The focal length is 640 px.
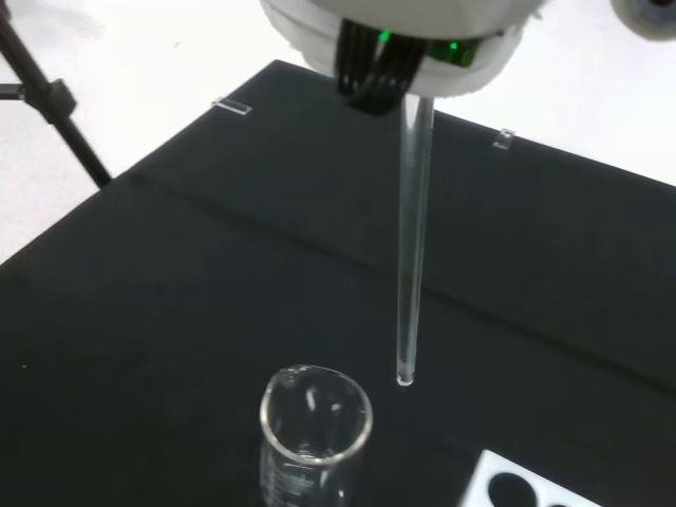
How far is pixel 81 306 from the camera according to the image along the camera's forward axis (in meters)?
0.560

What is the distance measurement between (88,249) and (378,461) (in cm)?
33.5

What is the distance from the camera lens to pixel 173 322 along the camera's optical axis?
0.559 meters

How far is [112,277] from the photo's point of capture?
0.590 metres

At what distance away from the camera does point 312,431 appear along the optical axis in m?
0.453

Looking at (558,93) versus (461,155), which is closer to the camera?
(461,155)

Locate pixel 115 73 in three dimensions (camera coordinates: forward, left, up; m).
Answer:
(2.214, 0.767, 0.617)

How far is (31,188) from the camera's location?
1.642 m

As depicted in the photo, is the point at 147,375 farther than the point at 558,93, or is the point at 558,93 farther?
the point at 558,93

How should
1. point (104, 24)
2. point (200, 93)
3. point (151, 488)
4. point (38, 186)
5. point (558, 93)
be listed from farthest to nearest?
point (104, 24) → point (200, 93) → point (38, 186) → point (558, 93) → point (151, 488)

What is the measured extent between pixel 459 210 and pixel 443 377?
0.238 m

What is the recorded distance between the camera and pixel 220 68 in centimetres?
232.9

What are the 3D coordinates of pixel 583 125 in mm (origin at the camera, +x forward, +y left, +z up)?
(905, -337, 180)

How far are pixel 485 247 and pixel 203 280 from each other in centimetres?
29.4

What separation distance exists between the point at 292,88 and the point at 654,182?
484mm

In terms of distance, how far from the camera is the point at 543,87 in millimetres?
979

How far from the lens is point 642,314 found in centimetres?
63.4
